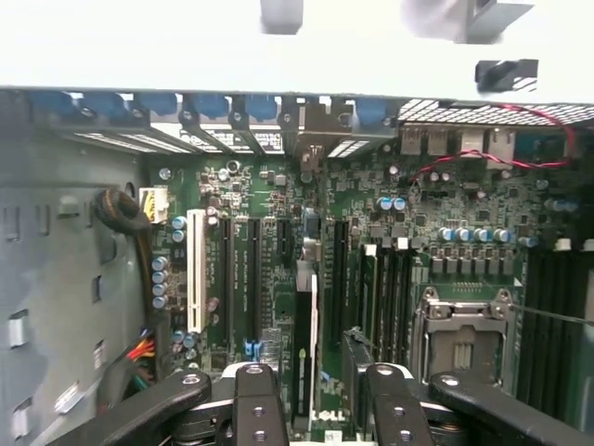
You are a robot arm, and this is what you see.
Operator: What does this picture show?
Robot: It shows black gripper fingers over the circuit board inside an open desktop computer case.
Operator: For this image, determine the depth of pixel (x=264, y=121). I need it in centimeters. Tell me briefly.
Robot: The distance from the camera to pixel (x=264, y=121) is 15.0cm.
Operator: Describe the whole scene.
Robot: The inside of an open computer case is seen from above, with a circuit board full of slots, connectors and small components. Metal brackets with blue parts run along the top, and a grey metal wall is on the left. Black gripper fingers reach in from the bottom edge.
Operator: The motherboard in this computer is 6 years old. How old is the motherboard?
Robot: The motherboard is 6 years old.
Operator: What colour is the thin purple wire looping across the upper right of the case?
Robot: Red
